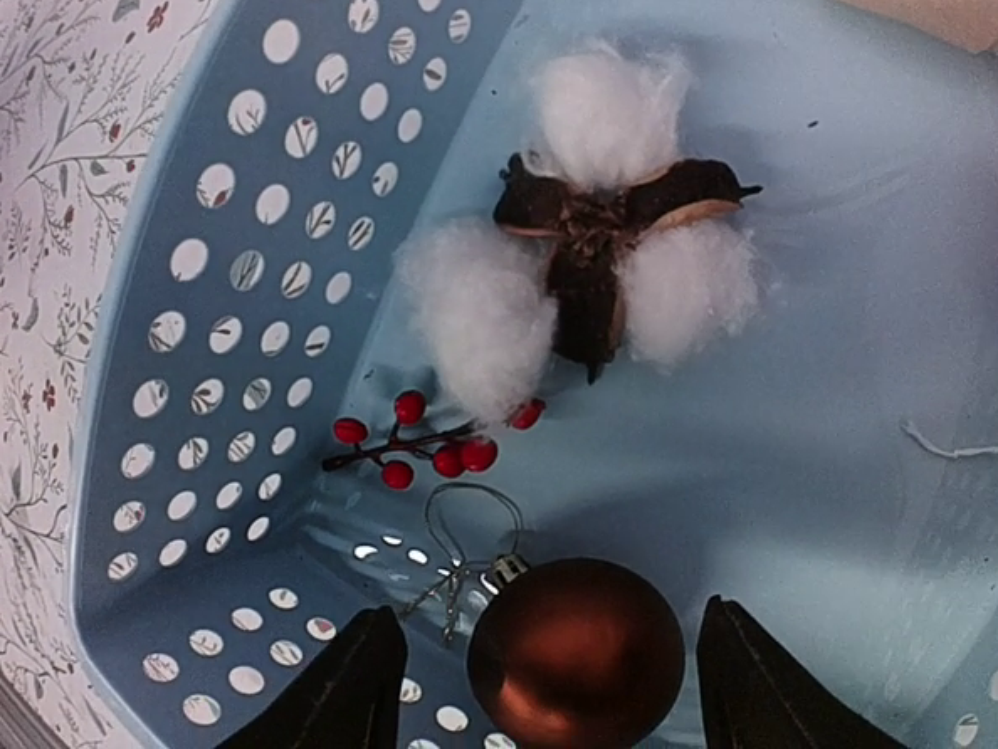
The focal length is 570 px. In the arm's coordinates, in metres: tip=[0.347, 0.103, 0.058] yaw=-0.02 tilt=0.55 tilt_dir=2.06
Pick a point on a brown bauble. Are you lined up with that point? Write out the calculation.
Brown bauble: pixel (577, 647)
Going straight down, the gripper lands at: (564, 609)
Gap right in the image ≈ 0.003 m
Gap up in the image ≈ -0.007 m
Image right, in the arm's axes = (cos(yaw), sin(yaw)) = (cos(-0.02), sin(-0.02)) = (1.000, -0.020)
Image up, in the arm's axes = (-sin(yaw), cos(yaw)) = (0.020, 1.000)
Move = gap right × image right + gap up × image up = 0.003 × (1.000, -0.020) + (-0.007) × (0.020, 1.000) = (0.003, -0.007) m
Goal = tip + move = (0.347, 0.103) + (0.003, -0.007) = (0.350, 0.096) m
Length of the move = √(0.003² + (-0.007)²) = 0.008 m
Lined up (within 0.02 m)? 0.008 < 0.02, so yes
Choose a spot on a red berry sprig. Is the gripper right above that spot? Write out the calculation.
Red berry sprig: pixel (464, 450)
Going straight down, the gripper lands at: (564, 609)
Gap right in the image ≈ -0.034 m
Gap up in the image ≈ 0.027 m
Image right, in the arm's axes = (cos(yaw), sin(yaw)) = (cos(-0.02), sin(-0.02)) = (1.000, -0.020)
Image up, in the arm's axes = (-sin(yaw), cos(yaw)) = (0.020, 1.000)
Move = gap right × image right + gap up × image up = -0.034 × (1.000, -0.020) + 0.027 × (0.020, 1.000) = (-0.033, 0.028) m
Goal = tip + move = (0.347, 0.103) + (-0.033, 0.028) = (0.314, 0.131) m
Length of the move = √((-0.033)² + 0.028²) = 0.043 m
Lined up (within 0.02 m)? 0.043 ≥ 0.02, so no
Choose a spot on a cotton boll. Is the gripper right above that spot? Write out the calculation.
Cotton boll: pixel (472, 279)
Going straight down, the gripper lands at: (564, 609)
Gap right in the image ≈ -0.022 m
Gap up in the image ≈ 0.068 m
Image right, in the arm's axes = (cos(yaw), sin(yaw)) = (cos(-0.02), sin(-0.02)) = (1.000, -0.020)
Image up, in the arm's axes = (-sin(yaw), cos(yaw)) = (0.020, 1.000)
Move = gap right × image right + gap up × image up = -0.022 × (1.000, -0.020) + 0.068 × (0.020, 1.000) = (-0.021, 0.068) m
Goal = tip + move = (0.347, 0.103) + (-0.021, 0.068) = (0.326, 0.171) m
Length of the move = √((-0.021)² + 0.068²) = 0.071 m
Lined up (within 0.02 m)? 0.071 ≥ 0.02, so no
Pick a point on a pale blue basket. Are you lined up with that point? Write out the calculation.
Pale blue basket: pixel (357, 84)
Going straight down, the gripper lands at: (564, 609)
Gap right in the image ≈ -0.041 m
Gap up in the image ≈ 0.110 m
Image right, in the arm's axes = (cos(yaw), sin(yaw)) = (cos(-0.02), sin(-0.02)) = (1.000, -0.020)
Image up, in the arm's axes = (-sin(yaw), cos(yaw)) = (0.020, 1.000)
Move = gap right × image right + gap up × image up = -0.041 × (1.000, -0.020) + 0.110 × (0.020, 1.000) = (-0.039, 0.111) m
Goal = tip + move = (0.347, 0.103) + (-0.039, 0.111) = (0.308, 0.214) m
Length of the move = √((-0.039)² + 0.111²) = 0.118 m
Lined up (within 0.02 m)? 0.118 ≥ 0.02, so no
